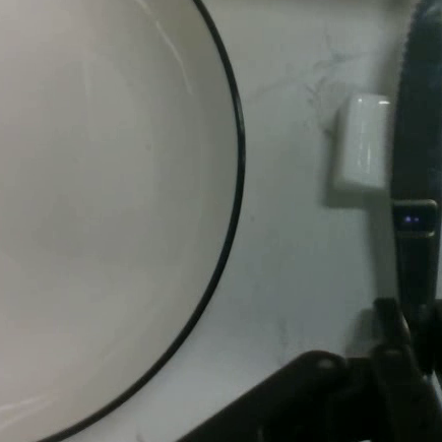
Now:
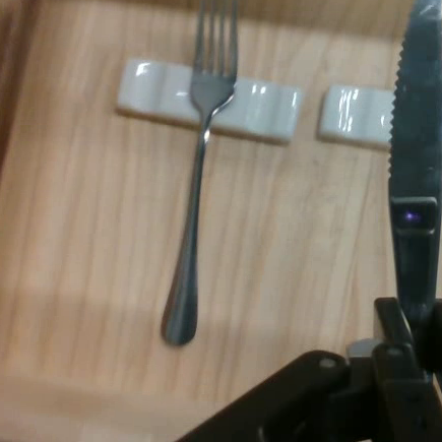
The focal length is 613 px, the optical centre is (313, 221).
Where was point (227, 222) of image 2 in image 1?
out of view
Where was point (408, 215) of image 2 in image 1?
moved
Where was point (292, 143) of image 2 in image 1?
out of view
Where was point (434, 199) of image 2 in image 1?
moved
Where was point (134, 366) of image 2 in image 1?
out of view
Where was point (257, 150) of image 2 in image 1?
out of view
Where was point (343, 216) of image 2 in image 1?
out of view
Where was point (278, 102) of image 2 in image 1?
out of view
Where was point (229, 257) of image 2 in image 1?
out of view
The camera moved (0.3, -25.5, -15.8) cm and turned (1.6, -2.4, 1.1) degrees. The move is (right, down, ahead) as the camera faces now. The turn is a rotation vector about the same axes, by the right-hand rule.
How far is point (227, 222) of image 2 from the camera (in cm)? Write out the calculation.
Same point in image 1: out of view, so can't triangulate
Estimated depth ≈ 37.9 cm
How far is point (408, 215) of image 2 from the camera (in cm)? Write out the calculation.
Same point in image 1: it moved, so can't triangulate
Estimated depth ≈ 16.8 cm
